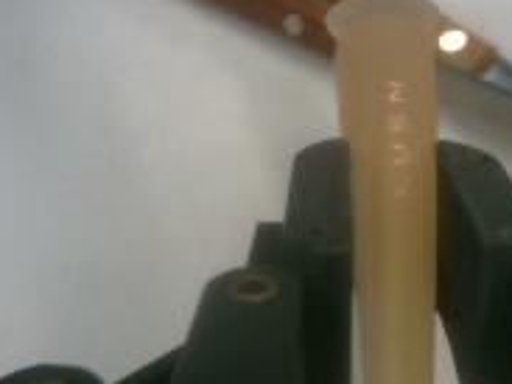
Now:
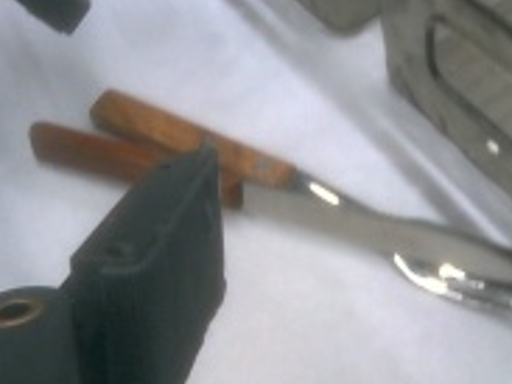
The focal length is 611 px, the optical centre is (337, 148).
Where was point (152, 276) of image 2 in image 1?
on the gripper
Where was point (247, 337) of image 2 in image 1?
hidden
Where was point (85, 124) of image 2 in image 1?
out of view
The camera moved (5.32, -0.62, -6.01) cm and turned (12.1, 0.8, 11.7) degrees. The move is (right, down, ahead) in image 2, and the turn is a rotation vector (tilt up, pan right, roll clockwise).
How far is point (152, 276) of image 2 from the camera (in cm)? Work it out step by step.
Same point in image 1: it moves with the camera, so can't triangulate
Depth ≈ 6.6 cm
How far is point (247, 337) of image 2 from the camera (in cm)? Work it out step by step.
Same point in image 1: hidden, so can't triangulate
Depth ≈ 20.2 cm
